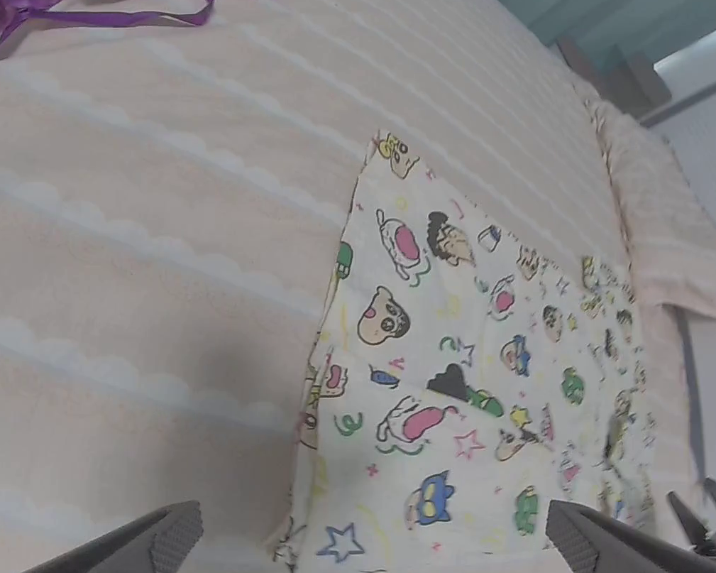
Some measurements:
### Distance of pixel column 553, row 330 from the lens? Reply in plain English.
Around 398 mm.

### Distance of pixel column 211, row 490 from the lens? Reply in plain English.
Around 169 mm.

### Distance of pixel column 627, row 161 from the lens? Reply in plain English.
Around 782 mm.

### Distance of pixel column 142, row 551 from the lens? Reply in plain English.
Around 61 mm.

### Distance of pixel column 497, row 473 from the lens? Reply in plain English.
Around 259 mm.

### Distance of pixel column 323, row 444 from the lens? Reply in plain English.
Around 197 mm.

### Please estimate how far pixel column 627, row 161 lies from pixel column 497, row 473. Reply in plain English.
It's about 906 mm.

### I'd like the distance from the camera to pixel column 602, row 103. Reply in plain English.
901 mm, roughly.

